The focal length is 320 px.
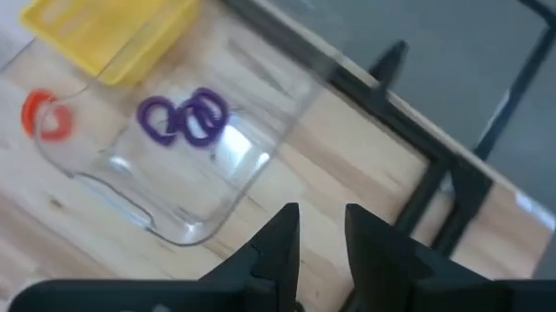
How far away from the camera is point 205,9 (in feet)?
1.310

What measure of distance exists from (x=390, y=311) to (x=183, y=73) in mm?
370

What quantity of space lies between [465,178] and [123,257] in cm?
41.2

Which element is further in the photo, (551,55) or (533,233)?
(551,55)

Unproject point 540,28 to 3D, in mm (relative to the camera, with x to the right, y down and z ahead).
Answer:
(1295, -629, 1490)

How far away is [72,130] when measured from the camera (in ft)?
1.180

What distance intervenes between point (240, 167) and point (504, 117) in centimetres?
149.6

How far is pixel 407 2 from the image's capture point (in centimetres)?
143.0

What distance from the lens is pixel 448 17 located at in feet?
4.725

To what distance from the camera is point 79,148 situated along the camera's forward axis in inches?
14.11

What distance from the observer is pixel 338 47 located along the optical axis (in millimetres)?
393

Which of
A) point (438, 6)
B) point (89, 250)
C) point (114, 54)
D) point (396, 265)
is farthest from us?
point (438, 6)

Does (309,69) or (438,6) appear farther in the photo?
(438,6)

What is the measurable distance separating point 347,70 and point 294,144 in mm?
113

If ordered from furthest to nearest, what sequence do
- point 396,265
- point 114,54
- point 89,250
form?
point 114,54, point 89,250, point 396,265

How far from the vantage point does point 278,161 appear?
1.244ft

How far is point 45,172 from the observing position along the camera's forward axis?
1.151 ft

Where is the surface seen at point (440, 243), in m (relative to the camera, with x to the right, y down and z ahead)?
(0.196, 0.106, 0.369)

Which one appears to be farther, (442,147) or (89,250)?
(442,147)

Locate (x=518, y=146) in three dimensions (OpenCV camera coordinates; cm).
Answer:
(109.1, -4.4, 137.2)

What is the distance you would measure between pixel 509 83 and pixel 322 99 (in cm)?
147.4

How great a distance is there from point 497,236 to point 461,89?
3.988 feet

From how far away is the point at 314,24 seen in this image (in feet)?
1.271
